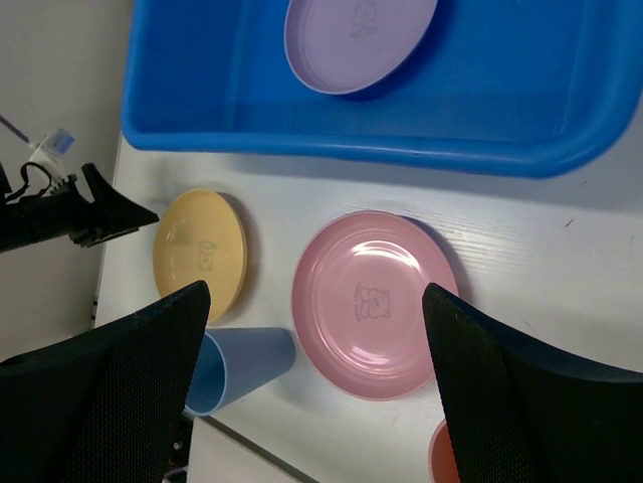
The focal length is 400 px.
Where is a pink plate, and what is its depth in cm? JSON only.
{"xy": [367, 269], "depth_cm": 44.3}
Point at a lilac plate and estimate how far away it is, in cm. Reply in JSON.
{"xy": [345, 44], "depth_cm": 46.6}
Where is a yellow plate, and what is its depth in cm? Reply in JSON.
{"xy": [199, 242], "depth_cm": 60.0}
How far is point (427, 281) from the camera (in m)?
0.401
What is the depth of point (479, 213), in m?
0.385
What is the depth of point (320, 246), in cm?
46.6
